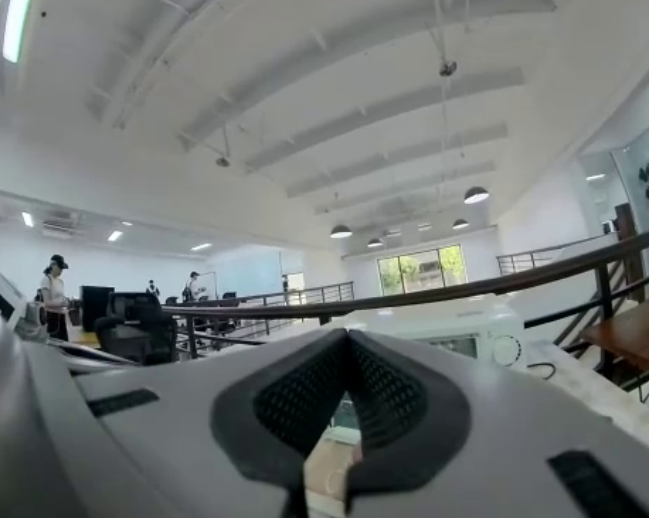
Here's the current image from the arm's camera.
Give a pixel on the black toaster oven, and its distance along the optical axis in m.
Not found
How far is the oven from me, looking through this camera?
Around 0.31 m
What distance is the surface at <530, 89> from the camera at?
Around 1.82 m
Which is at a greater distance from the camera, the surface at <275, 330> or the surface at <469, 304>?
The surface at <275, 330>
